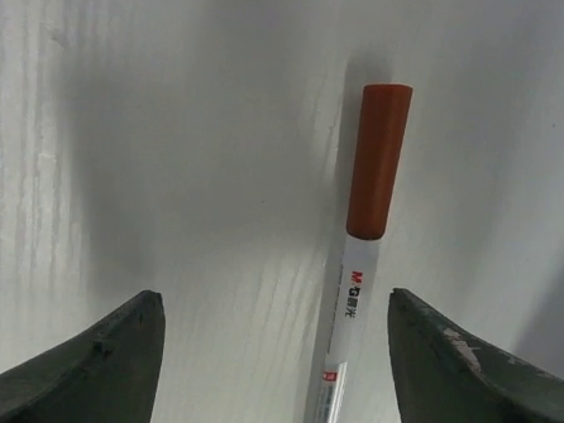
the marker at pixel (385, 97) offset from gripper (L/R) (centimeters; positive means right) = +2.8
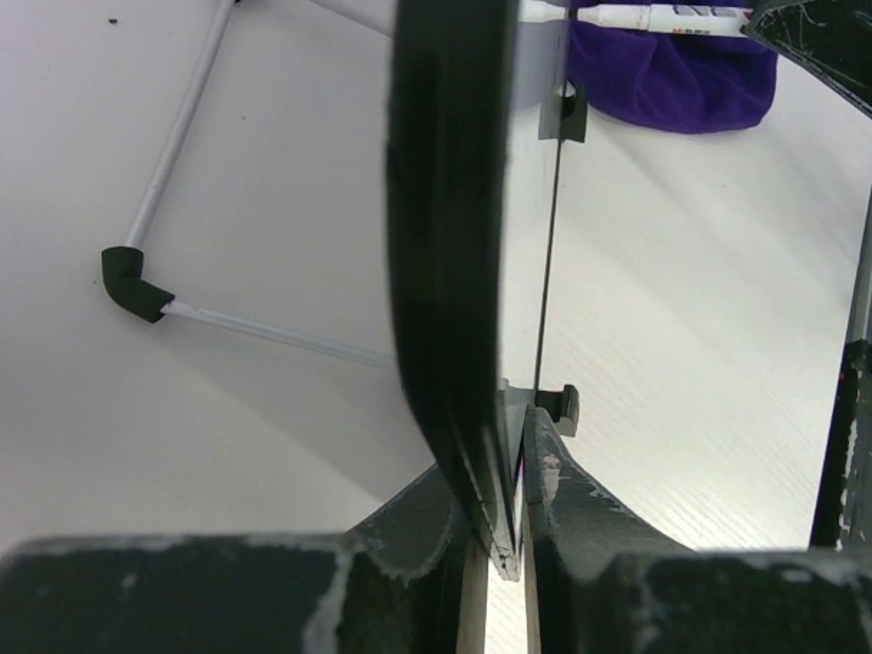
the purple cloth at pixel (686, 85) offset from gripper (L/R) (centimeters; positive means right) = +11.7
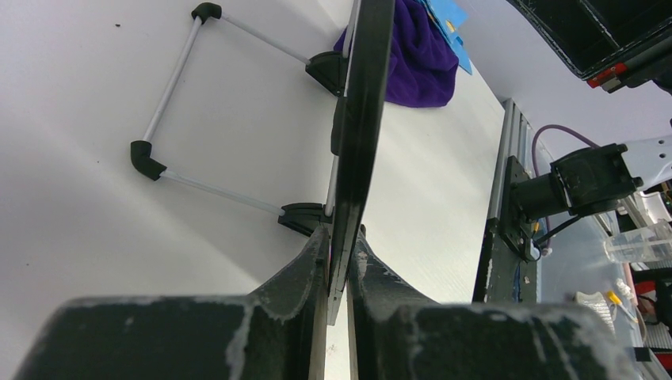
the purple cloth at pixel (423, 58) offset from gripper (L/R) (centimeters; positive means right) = +11.0
